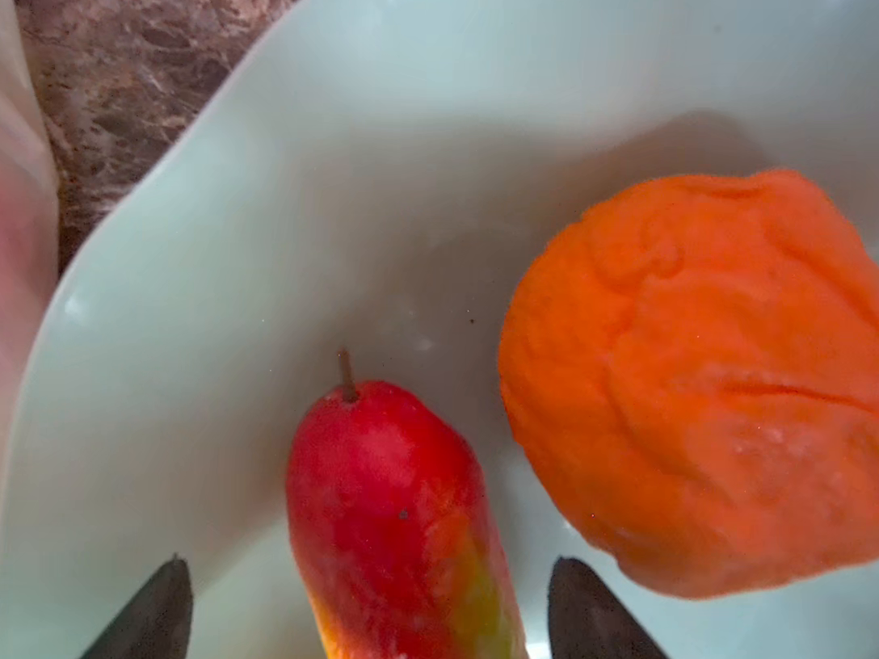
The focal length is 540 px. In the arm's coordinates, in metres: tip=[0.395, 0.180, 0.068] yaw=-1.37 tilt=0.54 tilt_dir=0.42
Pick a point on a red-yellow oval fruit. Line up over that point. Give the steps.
Red-yellow oval fruit: at (396, 532)
Where the gripper would land: (373, 574)
Error right in the image: about 0.004 m
Error up in the image: about 0.007 m
Image right, in the arm's axes = (cos(yaw), sin(yaw)) = (cos(-1.37), sin(-1.37)) = (0.199, -0.980)
Image up, in the arm's axes = (-sin(yaw), cos(yaw)) = (0.980, 0.199)
Move = error right * image right + error up * image up = 0.004 * (0.199, -0.980) + 0.007 * (0.980, 0.199) = (0.008, -0.003) m
Goal = tip + move = (0.395, 0.180) + (0.008, -0.003) = (0.403, 0.177) m
Length of the move = sqrt(0.008^2 + (-0.003)^2) = 0.009 m
Lined up already (within 0.02 m)? 0.009 < 0.02, so yes
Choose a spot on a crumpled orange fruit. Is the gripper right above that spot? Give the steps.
Crumpled orange fruit: at (742, 388)
Where the gripper would land: (373, 574)
Error right in the image: about 0.054 m
Error up in the image: about 0.035 m
Image right, in the arm's axes = (cos(yaw), sin(yaw)) = (cos(-1.37), sin(-1.37)) = (0.199, -0.980)
Image up, in the arm's axes = (-sin(yaw), cos(yaw)) = (0.980, 0.199)
Move = error right * image right + error up * image up = 0.054 * (0.199, -0.980) + 0.035 * (0.980, 0.199) = (0.045, -0.046) m
Goal = tip + move = (0.395, 0.180) + (0.045, -0.046) = (0.440, 0.134) m
Length of the move = sqrt(0.045^2 + (-0.046)^2) = 0.064 m
Lined up (within 0.02 m)? 0.064 >= 0.02, so no
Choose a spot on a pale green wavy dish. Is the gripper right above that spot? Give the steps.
Pale green wavy dish: at (355, 112)
Where the gripper would land: (373, 574)
Error right in the image: about -0.003 m
Error up in the image: about 0.078 m
Image right, in the arm's axes = (cos(yaw), sin(yaw)) = (cos(-1.37), sin(-1.37)) = (0.199, -0.980)
Image up, in the arm's axes = (-sin(yaw), cos(yaw)) = (0.980, 0.199)
Move = error right * image right + error up * image up = -0.003 * (0.199, -0.980) + 0.078 * (0.980, 0.199) = (0.076, 0.018) m
Goal = tip + move = (0.395, 0.180) + (0.076, 0.018) = (0.471, 0.198) m
Length of the move = sqrt(0.076^2 + 0.018^2) = 0.078 m
Lined up (within 0.02 m)? 0.078 >= 0.02, so no
